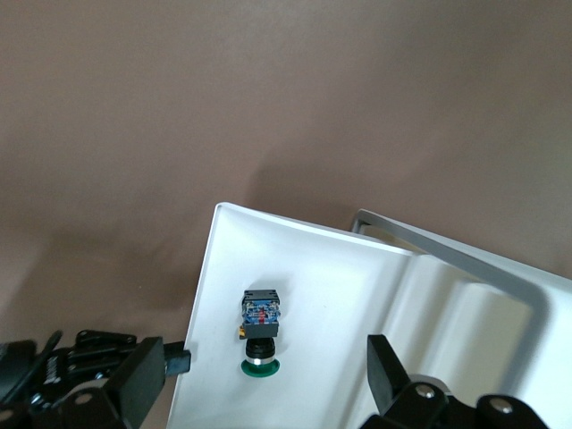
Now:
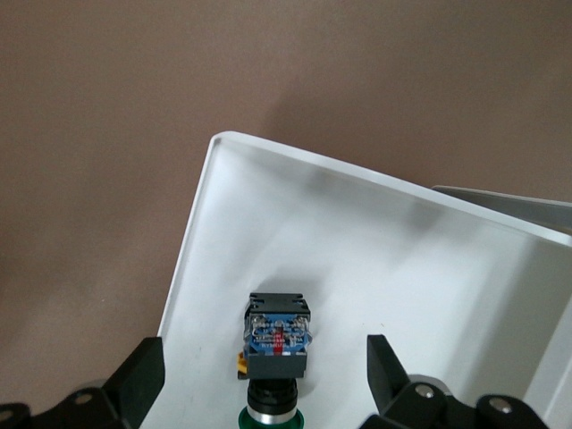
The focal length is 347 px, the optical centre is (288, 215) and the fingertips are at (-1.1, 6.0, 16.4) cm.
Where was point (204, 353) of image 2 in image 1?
[218, 329]
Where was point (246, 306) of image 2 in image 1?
[242, 297]
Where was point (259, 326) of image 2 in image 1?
[250, 307]
